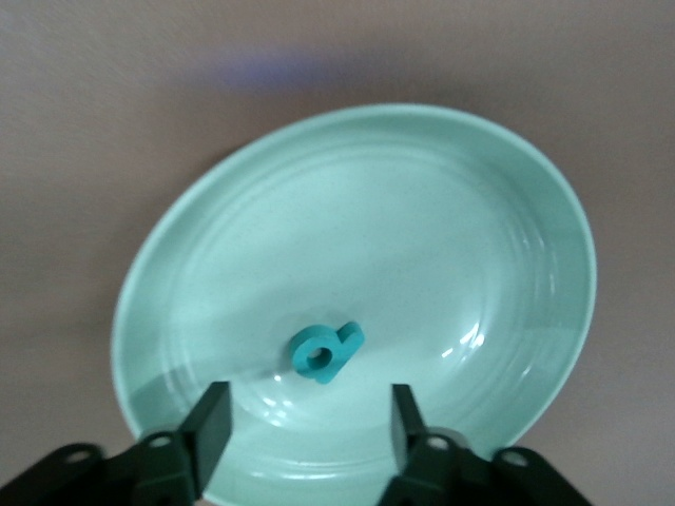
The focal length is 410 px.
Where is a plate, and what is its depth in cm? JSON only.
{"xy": [422, 231], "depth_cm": 17.1}
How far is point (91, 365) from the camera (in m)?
0.173
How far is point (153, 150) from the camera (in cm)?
14.3
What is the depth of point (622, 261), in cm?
20.7
